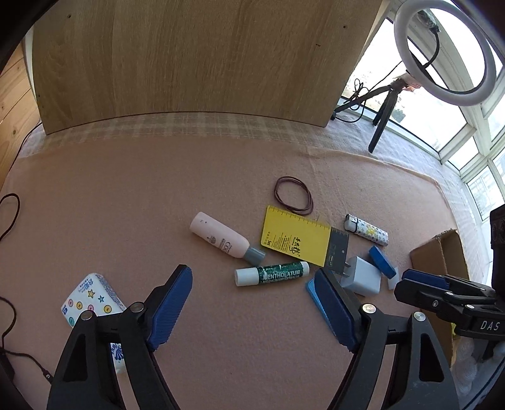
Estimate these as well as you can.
Width across the pale pink bottle, please. Answer in centimeters.
About 2.0 centimetres across.

What would the pale pink bottle measure tip to tip in centimeters?
About 7.0 centimetres, I think.

